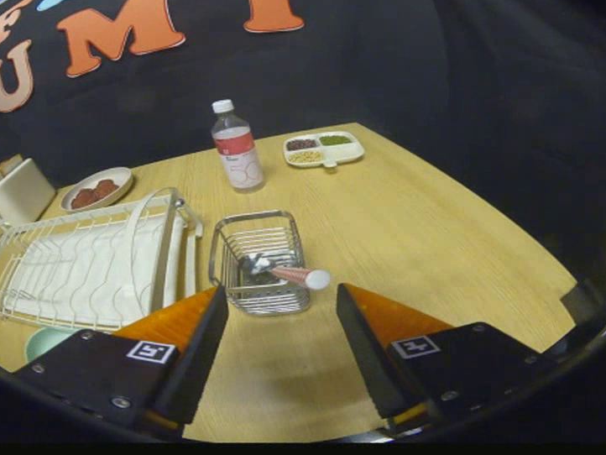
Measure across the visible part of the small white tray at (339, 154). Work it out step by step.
Real size ≈ 16.3 cm
Opposite edges: (283, 153), (362, 145)
Size in pixels = √((362 − 283)² + (153 − 145)²) = 79 px
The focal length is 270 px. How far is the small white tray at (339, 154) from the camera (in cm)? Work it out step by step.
Distance = focal length × real size / size in pixels = 270 × 16.3 / 79 = 55.7 cm
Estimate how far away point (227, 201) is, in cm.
47.3
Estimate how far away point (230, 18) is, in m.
0.566
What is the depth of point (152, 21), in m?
0.532
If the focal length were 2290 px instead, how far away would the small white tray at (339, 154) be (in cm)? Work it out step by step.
Distance = focal length × real size / size in pixels = 2290 × 16.3 / 79 = 472.5 cm
